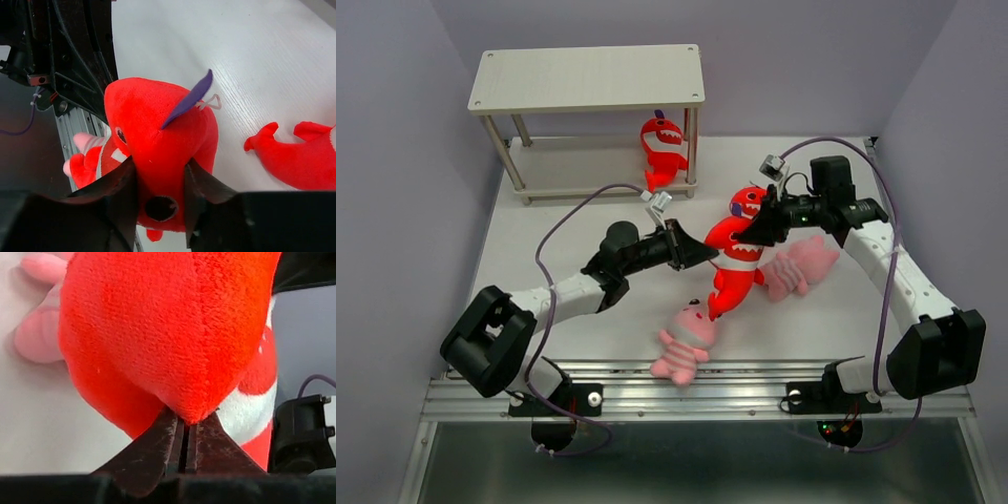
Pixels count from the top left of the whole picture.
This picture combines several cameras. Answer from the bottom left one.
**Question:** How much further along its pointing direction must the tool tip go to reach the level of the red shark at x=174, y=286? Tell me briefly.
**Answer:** That'd be 0.007 meters.

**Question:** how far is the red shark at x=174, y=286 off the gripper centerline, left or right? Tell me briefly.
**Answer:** Looks like 0.003 meters to the left.

